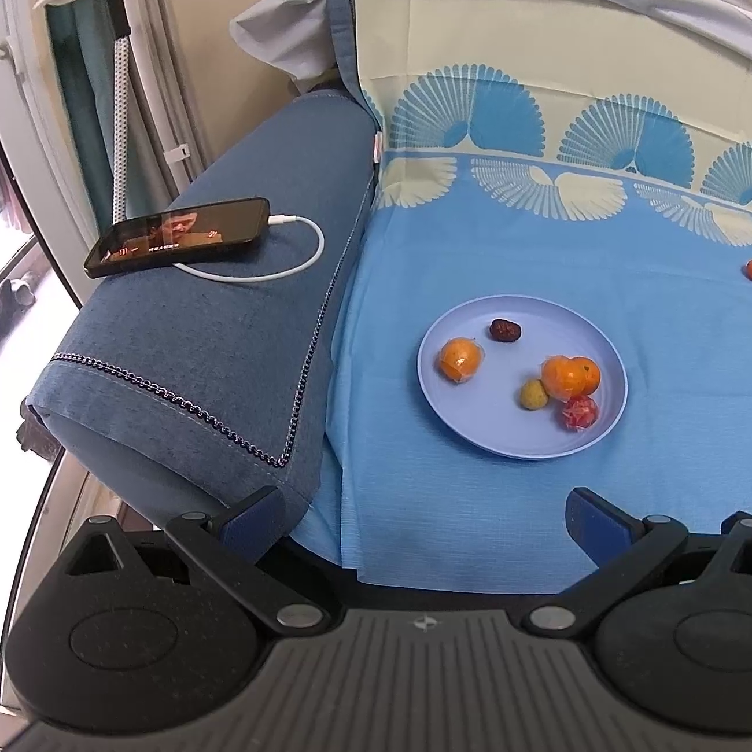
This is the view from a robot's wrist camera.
Query: In the wrist camera image, does the blue cloth near (732, 419) need to be moved right or left to be at the small yellow fruit near (533, 395)? Answer in JSON.
Result: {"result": "left"}
Query: Would a person carrying the orange fruit near (462, 356) over to the blue cloth near (732, 419) have to move it toward the right or the left side of the photo? Answer in JSON.
Result: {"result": "right"}
Query: Can you tell me if the orange fruit near (462, 356) is narrow enough for a gripper that opens to 0.1 meters? Answer in JSON.
Result: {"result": true}
